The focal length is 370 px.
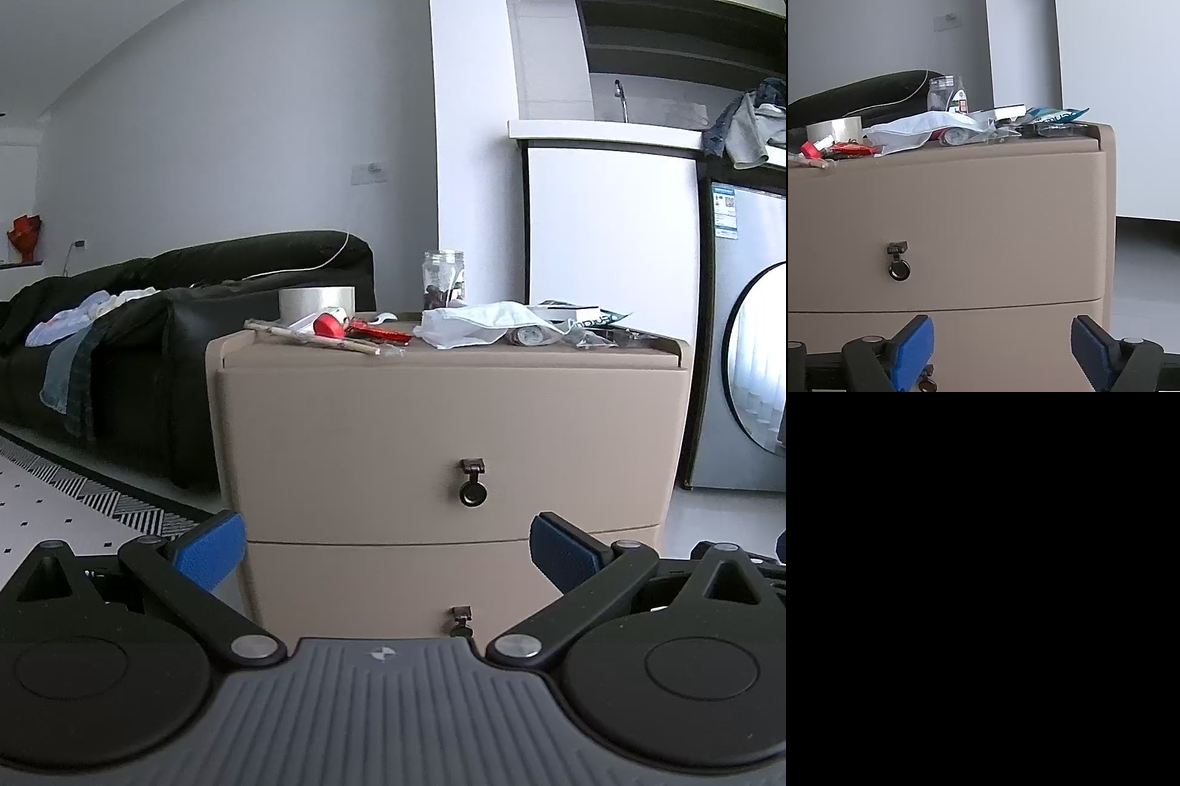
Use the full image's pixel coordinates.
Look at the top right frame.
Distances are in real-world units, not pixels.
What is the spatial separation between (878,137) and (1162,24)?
2.937 ft

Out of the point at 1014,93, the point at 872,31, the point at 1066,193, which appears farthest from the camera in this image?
the point at 872,31

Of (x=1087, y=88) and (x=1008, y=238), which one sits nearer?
(x=1008, y=238)

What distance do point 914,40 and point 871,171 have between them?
69.02 inches

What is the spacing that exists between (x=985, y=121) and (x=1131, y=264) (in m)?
0.856

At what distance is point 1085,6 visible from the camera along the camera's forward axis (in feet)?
3.127

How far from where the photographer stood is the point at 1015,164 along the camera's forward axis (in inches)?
13.10

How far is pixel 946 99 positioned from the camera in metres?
0.606

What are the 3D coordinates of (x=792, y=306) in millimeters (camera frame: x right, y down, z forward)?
(-229, 124, 378)

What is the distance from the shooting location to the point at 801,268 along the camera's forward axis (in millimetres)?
366

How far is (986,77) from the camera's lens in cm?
174.8

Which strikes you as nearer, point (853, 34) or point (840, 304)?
point (840, 304)

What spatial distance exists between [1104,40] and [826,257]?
943mm

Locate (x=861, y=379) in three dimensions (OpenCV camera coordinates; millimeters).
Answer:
(-28, 39, 70)

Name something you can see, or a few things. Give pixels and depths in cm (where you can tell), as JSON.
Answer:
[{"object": "beige two-drawer cabinet", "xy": [927, 224], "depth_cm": 34.7}, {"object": "crumpled white bag", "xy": [913, 132], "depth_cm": 35.9}, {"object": "tape roll", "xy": [833, 130]}, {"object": "glass jar", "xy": [947, 92]}]

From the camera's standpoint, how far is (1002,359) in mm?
375

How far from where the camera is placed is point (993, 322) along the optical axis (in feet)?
1.198

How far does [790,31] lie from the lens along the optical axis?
2.256 meters
